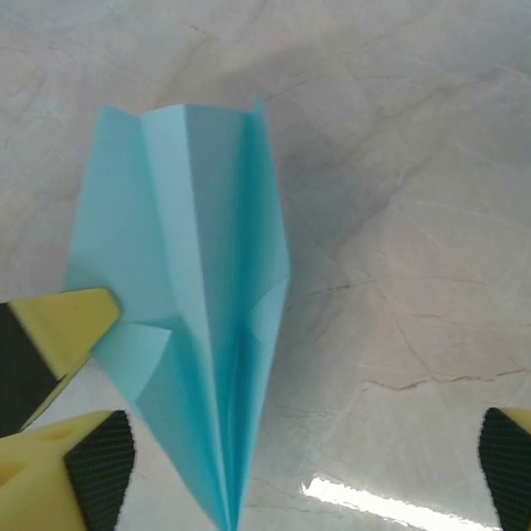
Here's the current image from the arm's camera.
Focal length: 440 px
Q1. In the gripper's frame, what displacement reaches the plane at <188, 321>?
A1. 5.1 cm left, 3.5 cm down, 9.6 cm forward.

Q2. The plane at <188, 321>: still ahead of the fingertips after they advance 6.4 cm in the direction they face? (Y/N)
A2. Y.

